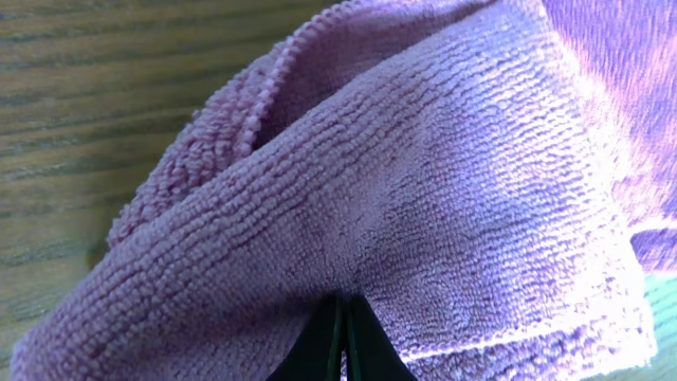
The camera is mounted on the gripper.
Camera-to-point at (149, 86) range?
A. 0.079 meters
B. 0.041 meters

A.

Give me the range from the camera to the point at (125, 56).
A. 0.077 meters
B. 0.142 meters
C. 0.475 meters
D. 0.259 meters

A.

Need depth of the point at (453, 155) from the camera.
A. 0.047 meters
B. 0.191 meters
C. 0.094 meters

C.

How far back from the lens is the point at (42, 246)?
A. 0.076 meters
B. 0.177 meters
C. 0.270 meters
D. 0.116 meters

A.

